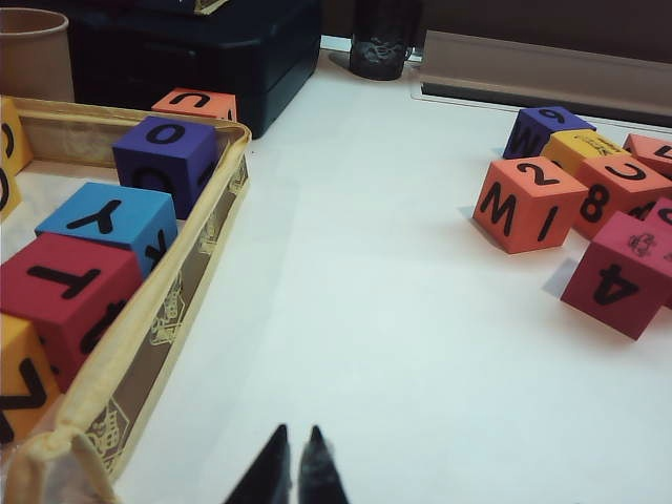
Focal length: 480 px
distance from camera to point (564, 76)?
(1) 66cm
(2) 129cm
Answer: (1)
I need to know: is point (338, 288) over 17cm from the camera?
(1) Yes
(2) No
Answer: (1)
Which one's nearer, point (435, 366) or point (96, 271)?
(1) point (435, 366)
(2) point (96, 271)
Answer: (2)
